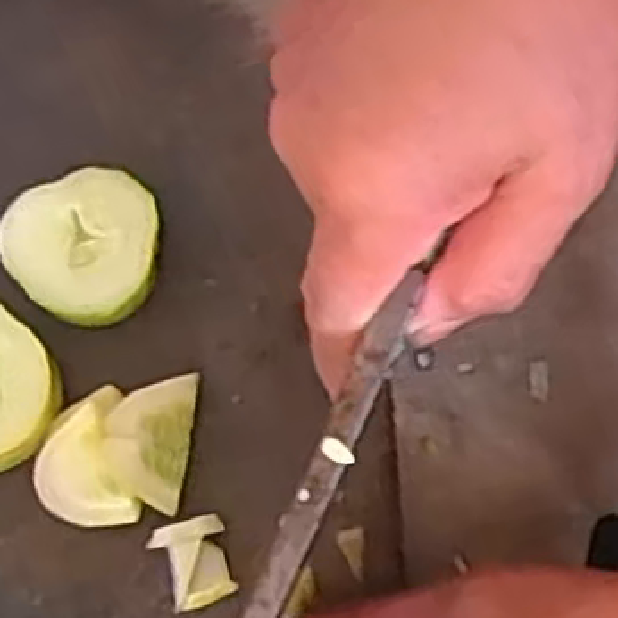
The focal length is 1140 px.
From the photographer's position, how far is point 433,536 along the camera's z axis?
0.717 meters

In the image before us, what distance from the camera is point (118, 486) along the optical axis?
1.149 ft

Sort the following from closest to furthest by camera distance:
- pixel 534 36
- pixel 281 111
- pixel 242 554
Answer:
1. pixel 534 36
2. pixel 281 111
3. pixel 242 554

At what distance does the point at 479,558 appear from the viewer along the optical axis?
0.718 meters

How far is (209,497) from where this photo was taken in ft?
1.171

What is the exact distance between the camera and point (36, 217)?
37.4cm

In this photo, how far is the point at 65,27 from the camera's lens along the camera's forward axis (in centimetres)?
40.8

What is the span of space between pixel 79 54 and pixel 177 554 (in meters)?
0.177

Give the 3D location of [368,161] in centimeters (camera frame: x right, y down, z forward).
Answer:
(1.2, -3.0, 23.8)

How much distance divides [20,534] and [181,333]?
8.1 centimetres

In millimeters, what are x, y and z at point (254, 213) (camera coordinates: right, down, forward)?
(-18, -32, 388)

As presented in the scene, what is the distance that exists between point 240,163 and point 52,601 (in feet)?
0.511

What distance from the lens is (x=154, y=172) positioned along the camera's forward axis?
0.393 meters

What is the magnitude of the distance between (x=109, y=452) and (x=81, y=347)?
0.131 feet

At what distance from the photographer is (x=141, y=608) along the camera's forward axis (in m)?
0.348

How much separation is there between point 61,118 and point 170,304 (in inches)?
3.07

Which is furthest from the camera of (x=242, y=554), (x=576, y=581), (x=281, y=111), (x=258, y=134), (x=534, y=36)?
(x=258, y=134)

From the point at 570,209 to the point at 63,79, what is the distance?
0.705 feet

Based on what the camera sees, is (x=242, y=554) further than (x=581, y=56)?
Yes

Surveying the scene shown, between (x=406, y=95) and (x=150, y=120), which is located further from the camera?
(x=150, y=120)

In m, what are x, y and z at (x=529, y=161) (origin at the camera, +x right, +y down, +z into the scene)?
(0.047, -0.031, 0.241)

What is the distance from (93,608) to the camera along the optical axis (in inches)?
13.73
